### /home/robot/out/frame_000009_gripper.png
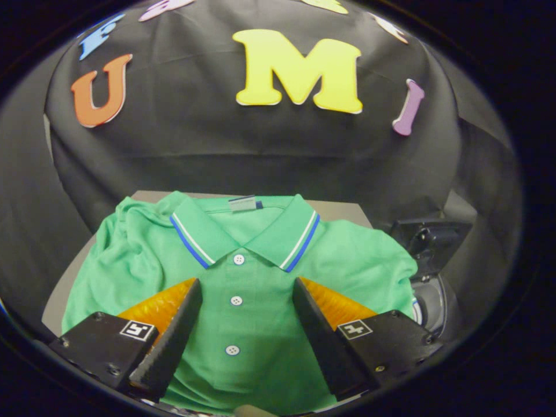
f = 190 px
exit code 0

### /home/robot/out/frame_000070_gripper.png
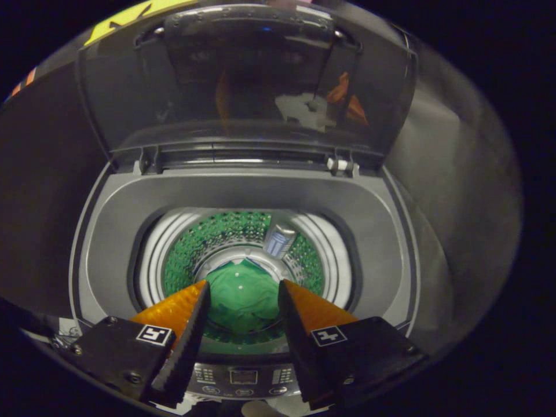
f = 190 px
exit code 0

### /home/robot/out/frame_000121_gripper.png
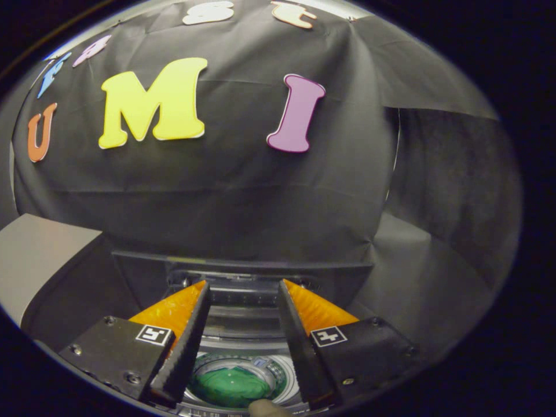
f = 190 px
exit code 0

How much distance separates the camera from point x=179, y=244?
55.9 centimetres
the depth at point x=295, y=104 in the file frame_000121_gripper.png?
45.7 centimetres
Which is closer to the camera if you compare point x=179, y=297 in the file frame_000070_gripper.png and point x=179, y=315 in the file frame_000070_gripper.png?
Point x=179, y=315 in the file frame_000070_gripper.png
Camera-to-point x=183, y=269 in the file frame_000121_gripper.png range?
19.5 centimetres
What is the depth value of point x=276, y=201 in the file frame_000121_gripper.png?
57.9 centimetres
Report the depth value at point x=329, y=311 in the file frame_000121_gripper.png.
9.6 centimetres
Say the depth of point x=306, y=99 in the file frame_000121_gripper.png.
45.6 centimetres
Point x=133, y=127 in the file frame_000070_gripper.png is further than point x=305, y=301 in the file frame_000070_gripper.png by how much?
4.0 centimetres
